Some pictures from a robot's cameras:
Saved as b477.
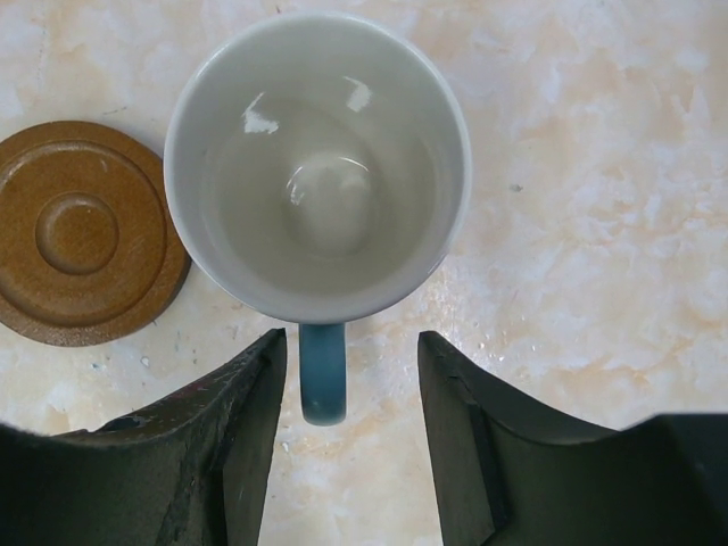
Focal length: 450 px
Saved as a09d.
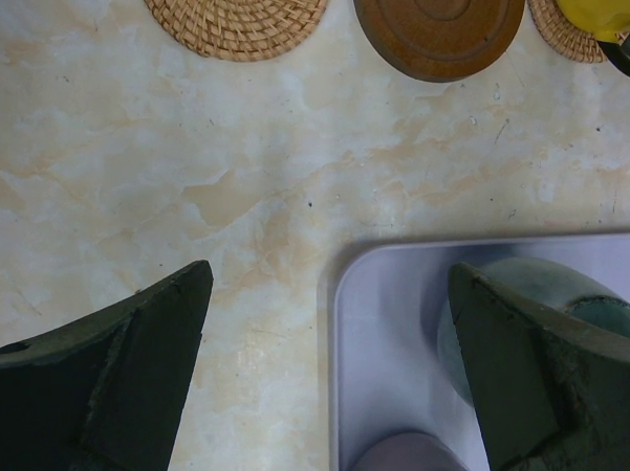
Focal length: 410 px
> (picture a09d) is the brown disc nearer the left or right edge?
Right
